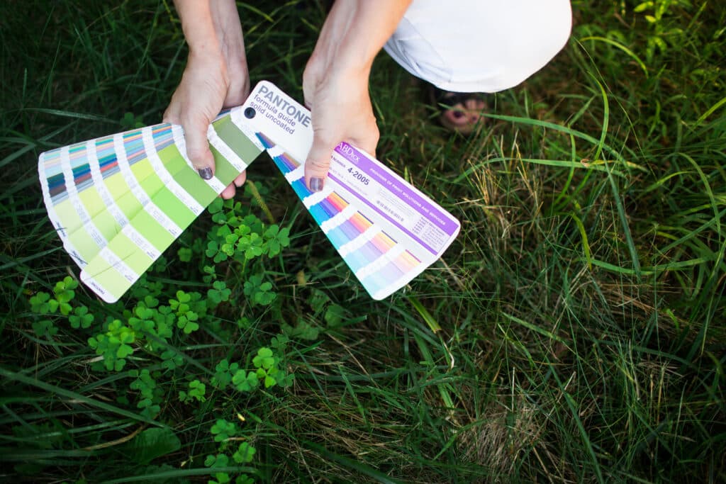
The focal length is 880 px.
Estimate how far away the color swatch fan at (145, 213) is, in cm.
81.9
